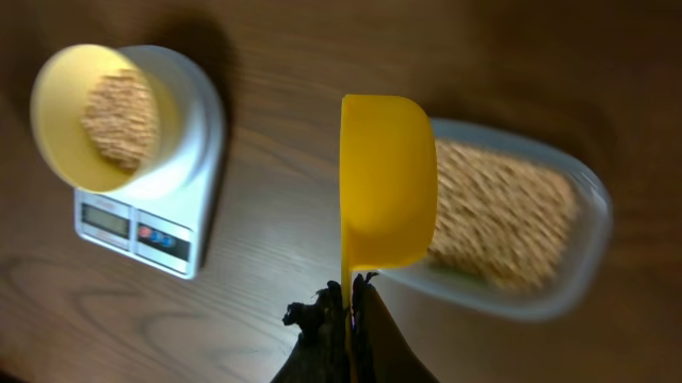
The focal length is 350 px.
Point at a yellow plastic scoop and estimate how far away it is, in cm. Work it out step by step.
Pixel: (387, 161)
Edges: (388, 96), (388, 267)
Apparent size = 267 − 96 = 171 px
True size ≈ 5.4 cm
Depth = focal length × true size / apparent size = 350 × 5.4 / 171 = 11.1 cm
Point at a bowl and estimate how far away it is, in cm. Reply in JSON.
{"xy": [458, 287], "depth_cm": 25.0}
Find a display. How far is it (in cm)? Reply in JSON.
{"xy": [102, 219], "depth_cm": 37.1}
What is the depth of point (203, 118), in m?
0.310
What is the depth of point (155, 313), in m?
0.395
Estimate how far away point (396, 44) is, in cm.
29.9
